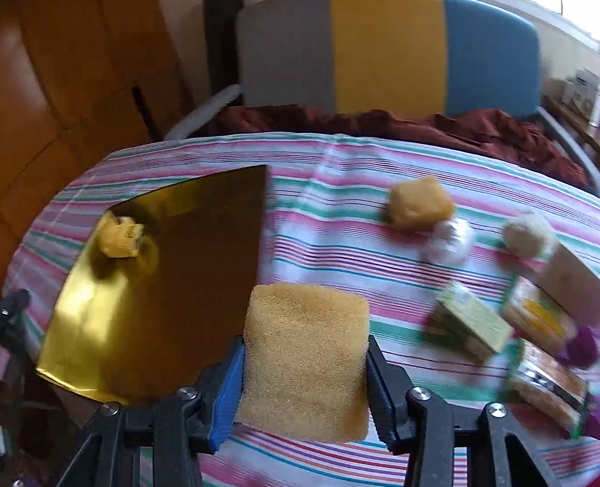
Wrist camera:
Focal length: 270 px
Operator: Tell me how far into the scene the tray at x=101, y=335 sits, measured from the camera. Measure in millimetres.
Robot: 254 millimetres.
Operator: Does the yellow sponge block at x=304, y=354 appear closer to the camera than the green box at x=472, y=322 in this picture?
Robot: Yes.
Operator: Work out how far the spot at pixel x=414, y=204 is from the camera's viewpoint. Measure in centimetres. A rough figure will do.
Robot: Looks like 27 centimetres.
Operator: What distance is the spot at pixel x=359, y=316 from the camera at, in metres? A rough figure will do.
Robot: Approximately 0.10 metres.
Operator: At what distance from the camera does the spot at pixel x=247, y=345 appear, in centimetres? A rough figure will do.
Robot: 10 centimetres or so.
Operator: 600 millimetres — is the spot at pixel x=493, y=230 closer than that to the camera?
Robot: Yes.
